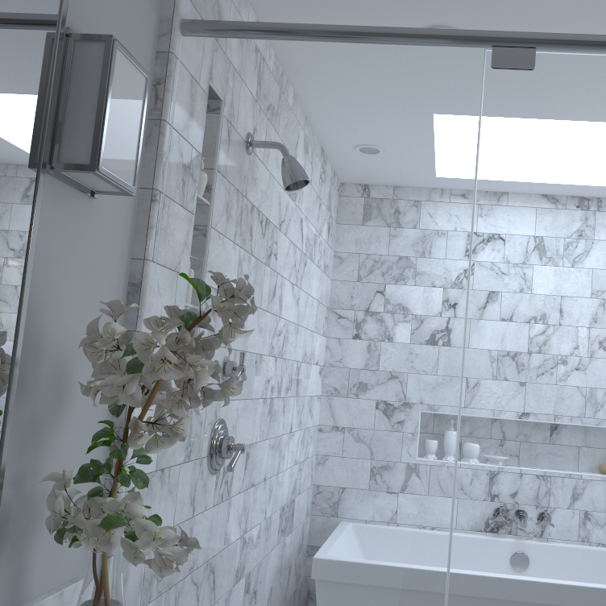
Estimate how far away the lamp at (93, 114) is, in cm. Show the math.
Endpoints: (113, 36), (91, 193)
Real size ≈ 29.8 cm
Size in the image = √((113 - 91)² + (193 - 36)²) = 159 px
Focal length ≈ 710 px
Distance from the camera = focal length · real size / size in the image = 710 · 29.8 / 159 = 133.1 cm
